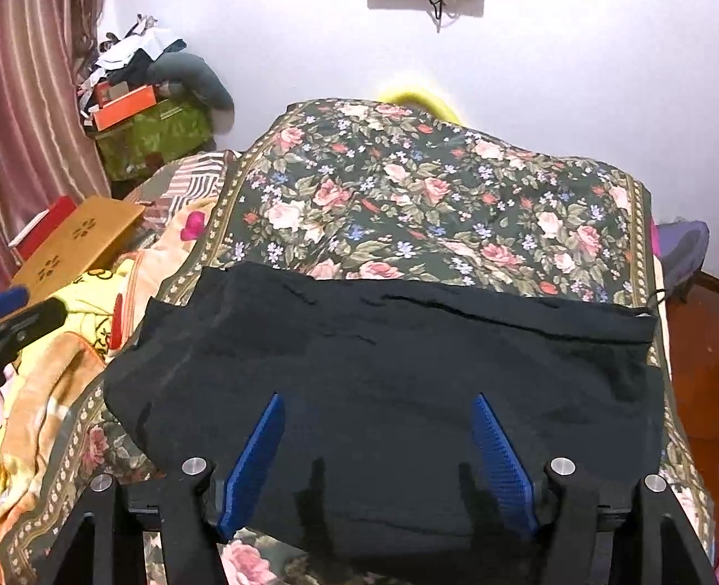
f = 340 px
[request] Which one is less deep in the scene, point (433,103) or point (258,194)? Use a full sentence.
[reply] Between point (433,103) and point (258,194), the lens is nearest to point (258,194).
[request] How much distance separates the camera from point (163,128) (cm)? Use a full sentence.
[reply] The distance between the lens and point (163,128) is 117.7 cm.
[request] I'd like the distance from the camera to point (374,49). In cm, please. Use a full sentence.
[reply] The image puts point (374,49) at a depth of 104.3 cm.
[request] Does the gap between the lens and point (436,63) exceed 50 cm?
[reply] yes
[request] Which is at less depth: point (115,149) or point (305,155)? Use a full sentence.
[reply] When point (115,149) and point (305,155) are compared by distance to the camera, the closer is point (305,155).
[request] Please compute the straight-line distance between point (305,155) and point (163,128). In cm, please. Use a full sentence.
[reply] Measured point to point, point (305,155) and point (163,128) are 113.0 cm apart.
